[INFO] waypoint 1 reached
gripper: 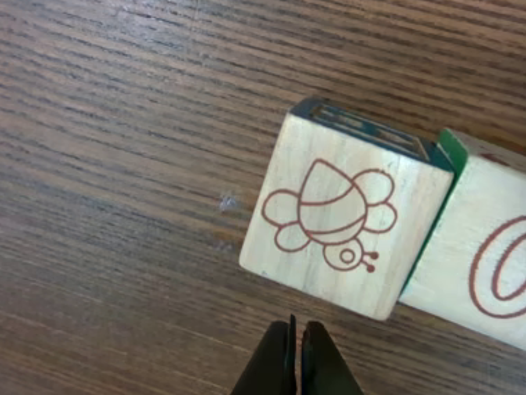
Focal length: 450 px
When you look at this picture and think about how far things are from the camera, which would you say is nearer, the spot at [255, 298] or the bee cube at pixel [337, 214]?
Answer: Measured from the camera, the closer of the spot at [255, 298] and the bee cube at pixel [337, 214] is the bee cube at pixel [337, 214].
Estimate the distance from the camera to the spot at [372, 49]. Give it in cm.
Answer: The estimated depth of the spot at [372, 49] from the camera is 9.5cm.
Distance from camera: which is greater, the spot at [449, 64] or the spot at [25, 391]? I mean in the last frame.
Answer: Out of the spot at [449, 64] and the spot at [25, 391], the one further from the camera is the spot at [25, 391].
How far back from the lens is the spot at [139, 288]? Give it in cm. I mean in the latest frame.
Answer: The image puts the spot at [139, 288] at a depth of 12.8cm.
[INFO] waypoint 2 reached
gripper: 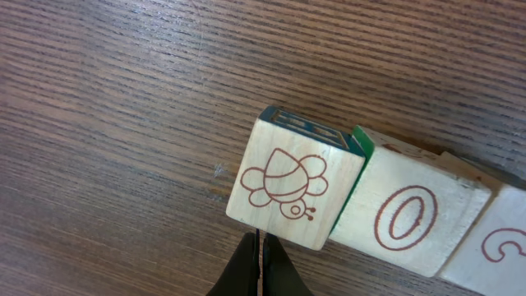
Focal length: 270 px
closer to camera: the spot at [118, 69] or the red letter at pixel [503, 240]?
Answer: Depth-wise, of the spot at [118, 69] and the red letter at pixel [503, 240], the nearer is the red letter at pixel [503, 240].
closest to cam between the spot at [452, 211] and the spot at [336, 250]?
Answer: The spot at [452, 211] and the spot at [336, 250] differ in depth, and the closer of them is the spot at [452, 211].
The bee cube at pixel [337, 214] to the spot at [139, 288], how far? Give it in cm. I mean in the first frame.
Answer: The actual distance between the bee cube at pixel [337, 214] and the spot at [139, 288] is close to 7.3cm.
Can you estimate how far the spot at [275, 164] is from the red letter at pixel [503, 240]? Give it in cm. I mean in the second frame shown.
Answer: The vector from the red letter at pixel [503, 240] to the spot at [275, 164] has a length of 6.0cm.
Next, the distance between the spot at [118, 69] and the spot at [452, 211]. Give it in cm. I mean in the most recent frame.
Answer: A straight line from the spot at [118, 69] to the spot at [452, 211] would be 11.8cm long.
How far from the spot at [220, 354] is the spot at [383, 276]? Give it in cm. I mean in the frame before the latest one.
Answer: From the spot at [383, 276] to the spot at [220, 354] it is 6.7cm.
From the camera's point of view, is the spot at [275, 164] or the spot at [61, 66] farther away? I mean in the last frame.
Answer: Between the spot at [275, 164] and the spot at [61, 66], the one that lies farther from the camera is the spot at [61, 66].
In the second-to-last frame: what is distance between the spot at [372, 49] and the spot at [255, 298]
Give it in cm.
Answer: Straight-line distance, the spot at [372, 49] to the spot at [255, 298]: 6.9cm.
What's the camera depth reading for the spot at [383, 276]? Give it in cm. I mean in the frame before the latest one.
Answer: Relative to the camera, the spot at [383, 276] sits at a depth of 7.8cm.
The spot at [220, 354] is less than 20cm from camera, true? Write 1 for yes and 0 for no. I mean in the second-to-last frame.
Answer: 1
